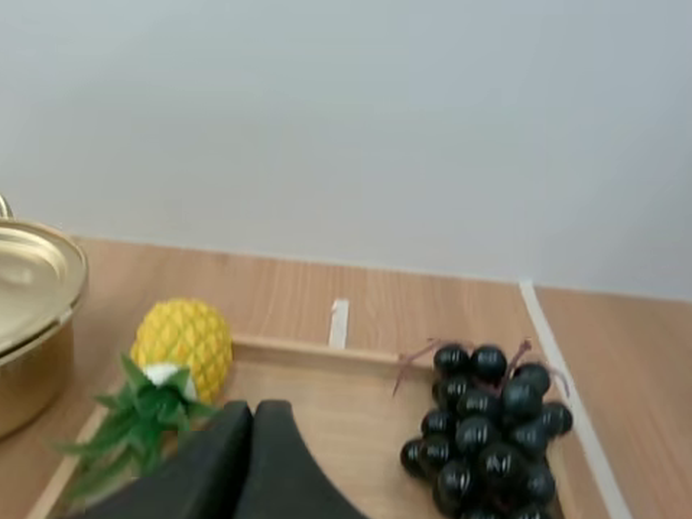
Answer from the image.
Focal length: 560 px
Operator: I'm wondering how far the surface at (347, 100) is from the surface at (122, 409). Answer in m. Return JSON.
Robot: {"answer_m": 0.284}
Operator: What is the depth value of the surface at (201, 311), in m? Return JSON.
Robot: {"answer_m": 0.329}
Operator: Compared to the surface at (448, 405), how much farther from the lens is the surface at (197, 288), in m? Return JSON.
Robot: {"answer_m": 0.141}
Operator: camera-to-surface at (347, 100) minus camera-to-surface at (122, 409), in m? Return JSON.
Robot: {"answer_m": 0.167}
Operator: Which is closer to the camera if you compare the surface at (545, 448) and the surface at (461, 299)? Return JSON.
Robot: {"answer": "surface at (545, 448)"}
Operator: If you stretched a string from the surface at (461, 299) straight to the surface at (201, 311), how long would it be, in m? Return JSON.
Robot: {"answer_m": 0.242}
